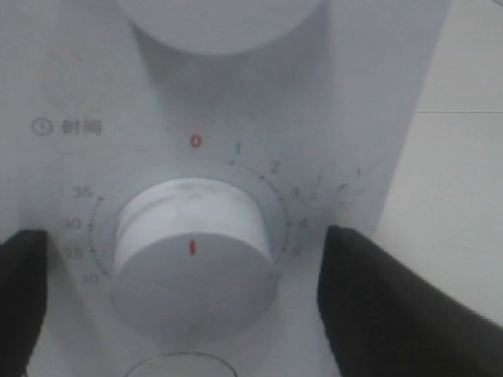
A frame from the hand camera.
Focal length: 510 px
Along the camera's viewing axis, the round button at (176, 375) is 154mm out.
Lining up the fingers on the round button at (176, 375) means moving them 2mm left and 51mm down.
